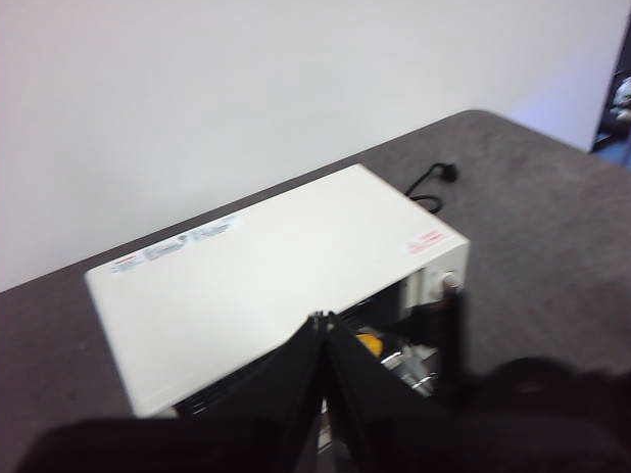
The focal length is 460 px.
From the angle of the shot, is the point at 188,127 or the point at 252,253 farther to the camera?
the point at 188,127

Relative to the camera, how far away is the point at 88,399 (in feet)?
2.010

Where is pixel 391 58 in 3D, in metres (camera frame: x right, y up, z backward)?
(0.156, 0.365, -0.950)

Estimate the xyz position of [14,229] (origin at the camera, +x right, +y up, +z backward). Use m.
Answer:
(-0.475, 0.011, -0.746)

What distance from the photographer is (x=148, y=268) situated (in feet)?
1.615

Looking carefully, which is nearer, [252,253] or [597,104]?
[252,253]

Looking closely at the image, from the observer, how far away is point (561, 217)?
2.670ft

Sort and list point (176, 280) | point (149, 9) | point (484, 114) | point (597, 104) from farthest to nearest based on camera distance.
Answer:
point (597, 104) > point (484, 114) > point (149, 9) > point (176, 280)

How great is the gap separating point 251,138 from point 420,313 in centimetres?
60.6

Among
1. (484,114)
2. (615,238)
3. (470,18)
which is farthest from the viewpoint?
(484,114)

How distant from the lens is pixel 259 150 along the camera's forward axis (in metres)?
0.899

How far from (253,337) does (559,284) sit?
51.1cm

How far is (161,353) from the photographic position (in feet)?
1.330

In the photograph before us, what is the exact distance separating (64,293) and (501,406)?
723mm

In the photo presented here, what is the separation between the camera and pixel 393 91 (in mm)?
999

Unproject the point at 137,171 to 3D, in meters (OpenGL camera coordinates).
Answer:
(-0.302, 0.111, -0.794)

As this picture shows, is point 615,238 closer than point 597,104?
Yes

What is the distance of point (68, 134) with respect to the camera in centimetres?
70.9

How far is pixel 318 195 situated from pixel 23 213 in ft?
1.605

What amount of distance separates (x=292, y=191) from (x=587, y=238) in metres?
0.519

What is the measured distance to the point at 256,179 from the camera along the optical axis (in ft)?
3.056

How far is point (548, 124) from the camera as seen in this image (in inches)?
55.30

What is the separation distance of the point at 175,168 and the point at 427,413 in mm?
811
